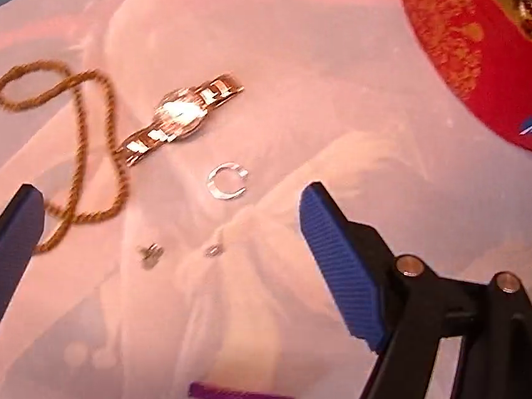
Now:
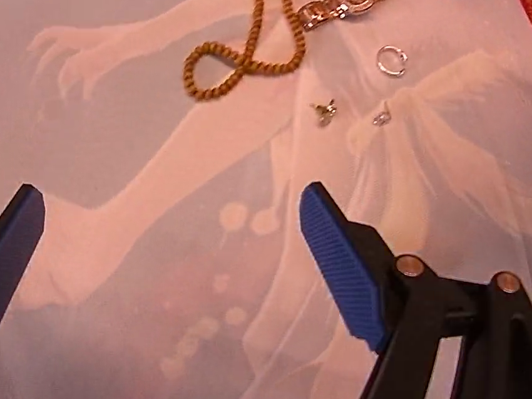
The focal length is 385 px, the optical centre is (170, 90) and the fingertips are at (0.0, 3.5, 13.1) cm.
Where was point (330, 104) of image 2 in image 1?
[152, 247]
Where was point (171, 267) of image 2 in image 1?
[37, 393]
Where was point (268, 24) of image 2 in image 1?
[92, 166]
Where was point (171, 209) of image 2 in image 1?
[27, 349]
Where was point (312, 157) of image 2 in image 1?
[141, 299]
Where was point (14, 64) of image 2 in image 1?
out of view
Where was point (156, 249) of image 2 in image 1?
[20, 381]
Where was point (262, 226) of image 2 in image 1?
[102, 362]
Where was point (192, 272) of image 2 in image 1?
[53, 397]
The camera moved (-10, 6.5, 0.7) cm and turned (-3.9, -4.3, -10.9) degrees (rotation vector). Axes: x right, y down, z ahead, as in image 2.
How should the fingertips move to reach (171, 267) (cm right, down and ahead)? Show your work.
Same point in image 1: (37, 393)
Lens distortion: too large to triangulate
Estimated depth ≈ 17.9 cm
Right of the camera ≈ 0.1 cm
Down from the camera ≈ 8.9 cm
From the fingertips = (right, down, depth) - fingertips = (0.1, 8.9, 17.9) - (0.0, 3.5, 13.1) = (0.1, 5.4, 4.8) cm
Between the fingers? no
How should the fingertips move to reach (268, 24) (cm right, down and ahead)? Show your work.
Same point in image 1: (92, 166)
Lens distortion: small
Without the rotation = (92, 166) rotated by (3.9, 4.3, 10.9) degrees = (112, 125)
Shift in x = 112 - 268 = -156 px
Pixels from centre = 112 - 170 = -58 px
Depth = (focal length * move right - pixels from centre * move ahead) / shift = (385 * (-10) - (-58) * 0.7) / (-156) = (-3850 - (-40.6)) / (-156) = -3809.4 / (-156) = 24.4 cm
Right of the camera ≈ 6.4 cm
Down from the camera ≈ -4.3 cm
From the fingertips = (right, down, depth) - fingertips = (6.4, -4.3, 24.4) - (0.0, 3.5, 13.1) = (6.4, -7.8, 11.3) cm
Between the fingers? no
